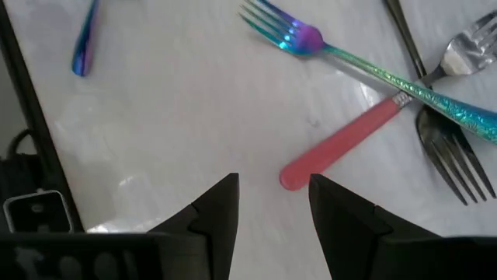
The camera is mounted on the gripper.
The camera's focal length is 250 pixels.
Euclidean distance to the pink-handled metal-tined fork at pixel <365, 136> from fingertips: 0.10 m.
